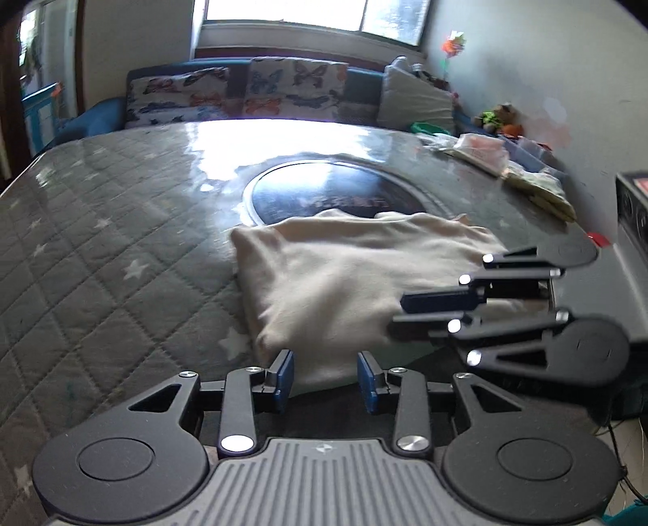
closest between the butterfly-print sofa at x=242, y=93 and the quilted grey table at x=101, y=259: quilted grey table
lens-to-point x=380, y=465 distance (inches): 2.1
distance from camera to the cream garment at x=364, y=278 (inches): 8.9
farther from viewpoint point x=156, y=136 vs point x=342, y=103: point x=342, y=103
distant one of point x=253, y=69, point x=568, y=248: point x=253, y=69
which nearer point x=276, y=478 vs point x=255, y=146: point x=276, y=478
